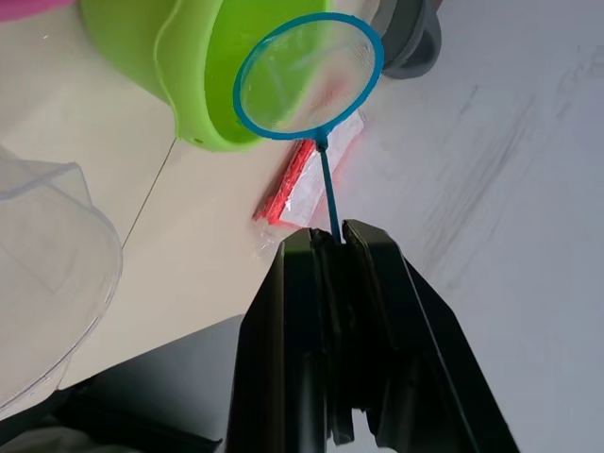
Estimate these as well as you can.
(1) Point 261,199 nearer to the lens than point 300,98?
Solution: no
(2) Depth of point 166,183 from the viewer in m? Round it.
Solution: 0.34 m
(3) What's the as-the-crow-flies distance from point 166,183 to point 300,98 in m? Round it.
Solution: 0.20 m
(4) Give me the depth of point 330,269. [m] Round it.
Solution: 0.07 m
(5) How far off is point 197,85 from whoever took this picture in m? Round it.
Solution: 0.16 m
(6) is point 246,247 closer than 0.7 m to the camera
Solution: yes
